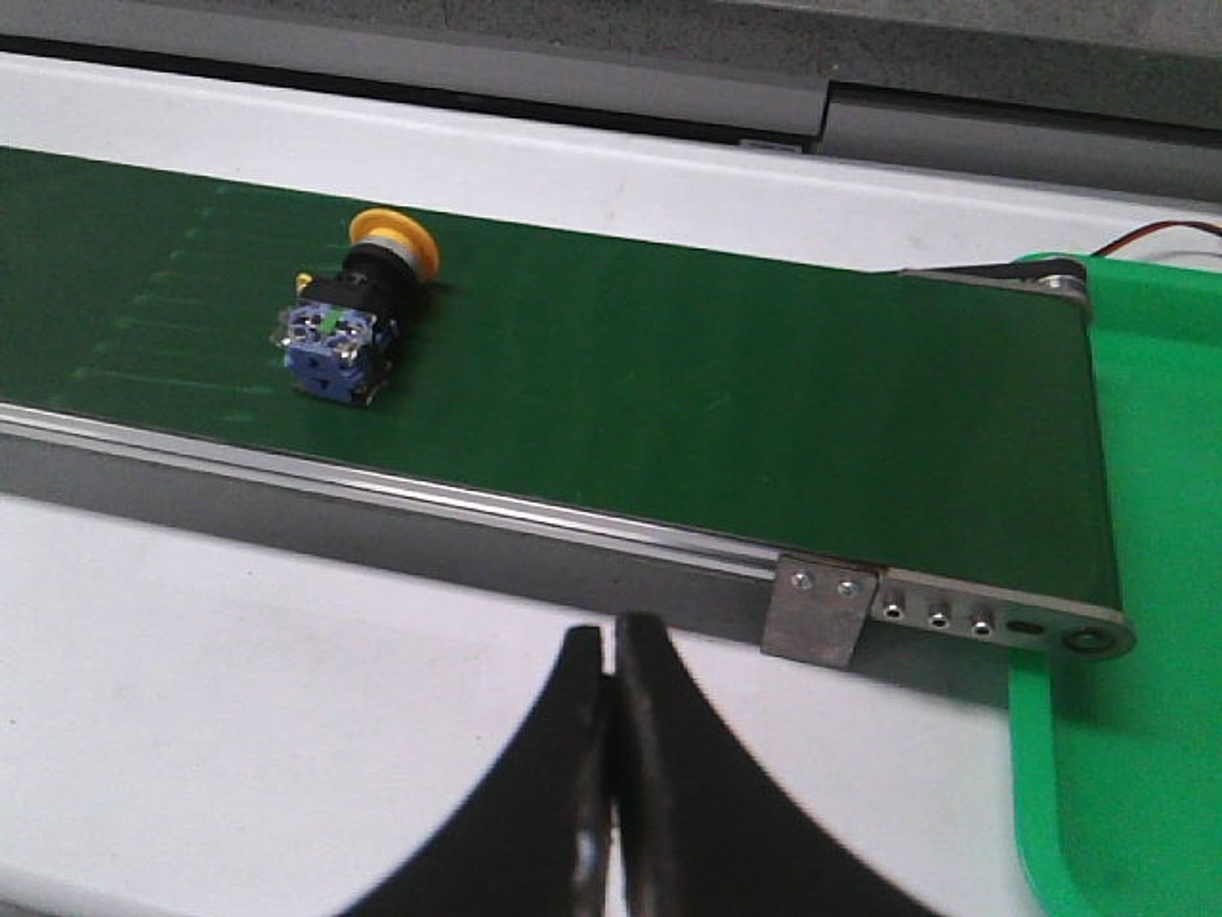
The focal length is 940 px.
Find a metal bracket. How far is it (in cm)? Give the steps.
Position in the image: (827, 608)
Opposite edges: (771, 601), (864, 622)
Apparent size = sqrt((864 - 771)^2 + (622 - 601)^2) = 95 px
Actual size ≈ 3.3 cm
Depth = focal length * actual size / apparent size = 940 * 3.3 / 95 = 32.7 cm
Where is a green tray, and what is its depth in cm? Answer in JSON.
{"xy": [1144, 574], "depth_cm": 38.6}
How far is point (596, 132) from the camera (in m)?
0.58
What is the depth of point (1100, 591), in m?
0.30
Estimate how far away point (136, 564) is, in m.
0.39
